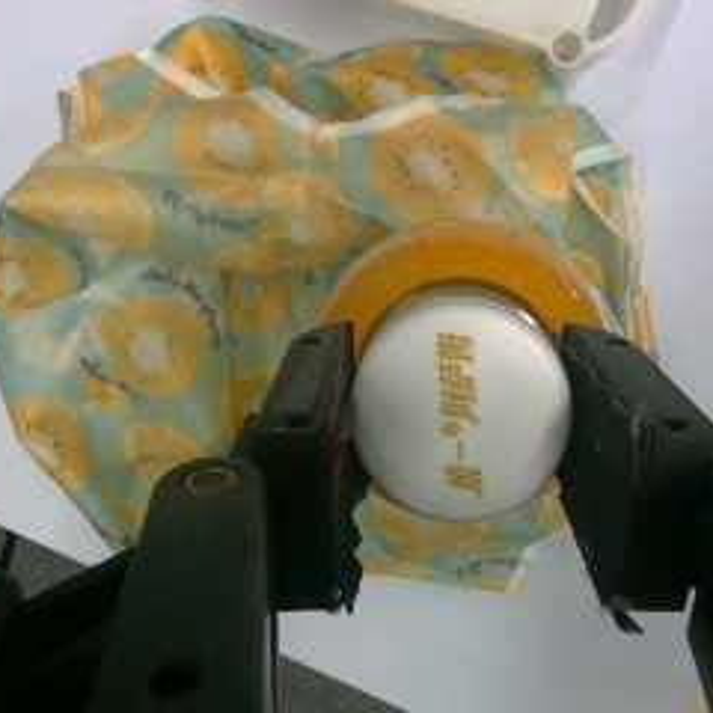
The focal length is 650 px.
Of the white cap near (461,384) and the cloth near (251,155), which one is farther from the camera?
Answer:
The cloth.
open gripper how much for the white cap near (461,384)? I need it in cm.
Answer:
3.0 cm.
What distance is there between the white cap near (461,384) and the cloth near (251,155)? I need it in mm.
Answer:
190 mm.
